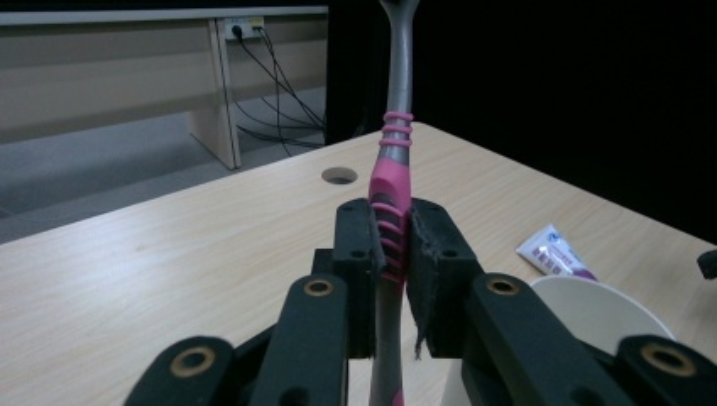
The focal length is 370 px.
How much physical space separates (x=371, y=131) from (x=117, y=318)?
1314 millimetres

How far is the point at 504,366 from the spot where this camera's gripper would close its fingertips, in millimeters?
62

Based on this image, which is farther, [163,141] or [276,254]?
[163,141]

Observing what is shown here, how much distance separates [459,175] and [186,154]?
1768 mm

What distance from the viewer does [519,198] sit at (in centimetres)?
48.0

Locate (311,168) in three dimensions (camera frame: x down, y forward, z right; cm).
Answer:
(-5.0, 52.0, -6.6)

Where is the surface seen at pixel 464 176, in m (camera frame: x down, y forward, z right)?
(-0.038, 0.521, 0.150)

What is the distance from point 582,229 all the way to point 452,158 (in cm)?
21.0

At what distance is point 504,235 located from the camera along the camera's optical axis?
1.349ft

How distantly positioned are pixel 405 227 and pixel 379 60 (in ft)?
4.44

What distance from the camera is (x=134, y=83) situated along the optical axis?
1.39 m

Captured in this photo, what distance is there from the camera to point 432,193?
47.8 centimetres

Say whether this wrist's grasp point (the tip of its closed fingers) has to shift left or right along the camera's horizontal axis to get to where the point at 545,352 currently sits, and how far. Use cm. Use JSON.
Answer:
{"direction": "right", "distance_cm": 1.8}

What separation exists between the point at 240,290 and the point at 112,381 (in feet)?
0.36

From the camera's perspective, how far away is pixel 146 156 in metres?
1.89

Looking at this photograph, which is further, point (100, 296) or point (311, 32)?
point (311, 32)

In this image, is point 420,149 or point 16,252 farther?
point 420,149

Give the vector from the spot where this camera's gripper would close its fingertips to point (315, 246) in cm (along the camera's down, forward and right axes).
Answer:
(3.7, 26.6, -5.4)

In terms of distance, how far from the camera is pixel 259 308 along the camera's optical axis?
1.013 ft

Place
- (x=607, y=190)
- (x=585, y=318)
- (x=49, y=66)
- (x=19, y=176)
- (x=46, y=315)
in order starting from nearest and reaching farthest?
1. (x=585, y=318)
2. (x=46, y=315)
3. (x=607, y=190)
4. (x=49, y=66)
5. (x=19, y=176)

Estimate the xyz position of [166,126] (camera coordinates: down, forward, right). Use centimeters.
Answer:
(-47.2, 222.9, -117.3)

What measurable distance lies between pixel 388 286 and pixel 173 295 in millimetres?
281

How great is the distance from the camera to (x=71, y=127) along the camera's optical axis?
133.4 cm

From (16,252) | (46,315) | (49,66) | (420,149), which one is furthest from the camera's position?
(49,66)

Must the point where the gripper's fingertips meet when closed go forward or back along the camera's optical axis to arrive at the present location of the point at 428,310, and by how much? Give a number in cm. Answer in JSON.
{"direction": "back", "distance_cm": 3.7}

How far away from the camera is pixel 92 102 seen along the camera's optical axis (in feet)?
4.39

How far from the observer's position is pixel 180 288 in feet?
1.05
